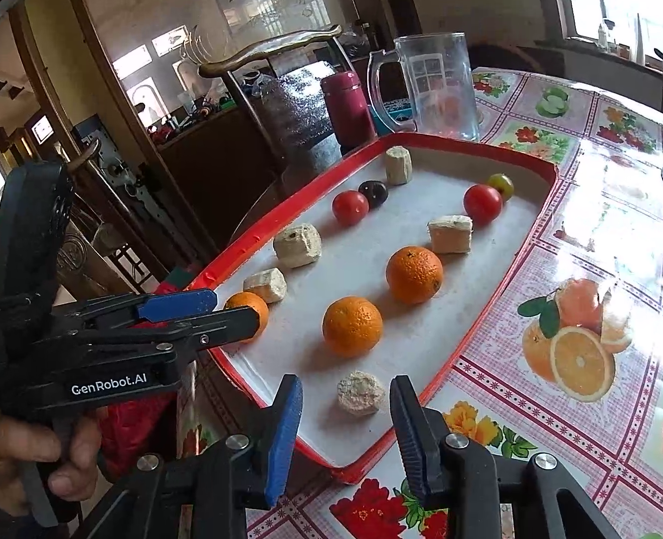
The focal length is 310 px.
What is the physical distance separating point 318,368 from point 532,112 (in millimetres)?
444

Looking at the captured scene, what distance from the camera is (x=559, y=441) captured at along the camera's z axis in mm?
102

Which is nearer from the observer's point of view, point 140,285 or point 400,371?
point 400,371

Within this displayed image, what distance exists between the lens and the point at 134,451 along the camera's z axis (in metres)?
0.38

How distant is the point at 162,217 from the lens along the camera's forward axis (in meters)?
1.08

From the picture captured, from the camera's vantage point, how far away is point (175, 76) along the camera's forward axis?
143.04 inches

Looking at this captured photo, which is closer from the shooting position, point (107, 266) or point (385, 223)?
point (385, 223)

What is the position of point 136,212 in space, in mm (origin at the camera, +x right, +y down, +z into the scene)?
(-742, -237, 994)

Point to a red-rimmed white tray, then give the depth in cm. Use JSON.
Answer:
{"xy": [453, 300], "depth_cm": 18.6}

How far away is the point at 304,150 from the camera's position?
0.74 m

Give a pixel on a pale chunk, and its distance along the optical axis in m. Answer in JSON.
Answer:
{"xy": [361, 393], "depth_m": 0.143}

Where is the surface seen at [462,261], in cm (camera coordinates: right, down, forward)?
(9.4, -0.8, 20.7)

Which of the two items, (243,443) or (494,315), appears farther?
(494,315)

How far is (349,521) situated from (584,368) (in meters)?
0.15

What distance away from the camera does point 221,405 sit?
0.18m

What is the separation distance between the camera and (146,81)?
3.49 meters

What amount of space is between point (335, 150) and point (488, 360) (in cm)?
47.0

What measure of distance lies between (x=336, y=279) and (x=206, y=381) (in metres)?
0.12

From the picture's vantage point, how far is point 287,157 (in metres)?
0.74
